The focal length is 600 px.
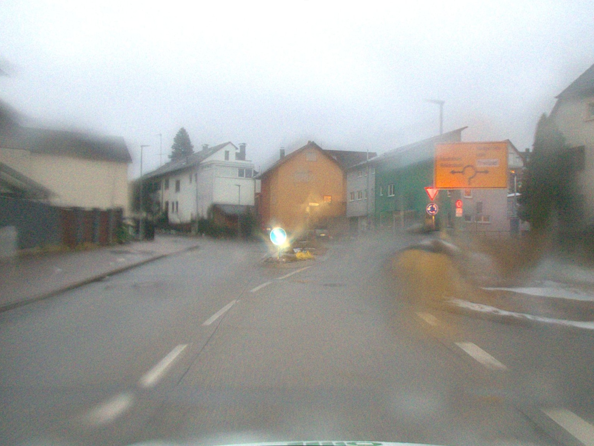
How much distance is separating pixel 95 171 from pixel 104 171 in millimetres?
523

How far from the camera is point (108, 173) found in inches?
1540

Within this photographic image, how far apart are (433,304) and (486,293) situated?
1.04 m

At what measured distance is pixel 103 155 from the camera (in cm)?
3917

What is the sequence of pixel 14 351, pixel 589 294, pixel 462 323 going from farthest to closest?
pixel 589 294, pixel 462 323, pixel 14 351

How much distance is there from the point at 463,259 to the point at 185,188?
56805 mm

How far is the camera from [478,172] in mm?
15738

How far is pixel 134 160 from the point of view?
39.8 meters

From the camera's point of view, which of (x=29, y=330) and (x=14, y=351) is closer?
(x=14, y=351)

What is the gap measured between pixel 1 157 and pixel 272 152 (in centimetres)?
2252

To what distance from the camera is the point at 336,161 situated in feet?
254

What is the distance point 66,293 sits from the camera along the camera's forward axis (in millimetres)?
13607

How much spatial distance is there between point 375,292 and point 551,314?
4.73m

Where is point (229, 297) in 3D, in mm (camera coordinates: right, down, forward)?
(-1407, 1489, 12610)

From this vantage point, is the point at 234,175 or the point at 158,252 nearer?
the point at 158,252

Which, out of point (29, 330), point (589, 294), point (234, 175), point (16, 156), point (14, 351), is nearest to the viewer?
point (14, 351)

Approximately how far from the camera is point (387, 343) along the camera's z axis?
7.96 m

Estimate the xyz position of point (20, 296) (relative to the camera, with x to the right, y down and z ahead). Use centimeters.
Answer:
(-563, 142, 1230)

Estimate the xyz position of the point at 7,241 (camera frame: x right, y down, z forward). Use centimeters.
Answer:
(-940, 57, 1958)

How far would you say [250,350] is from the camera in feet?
24.9

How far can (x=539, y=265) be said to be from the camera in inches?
507

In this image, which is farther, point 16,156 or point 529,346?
point 16,156

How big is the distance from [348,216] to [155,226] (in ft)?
75.7
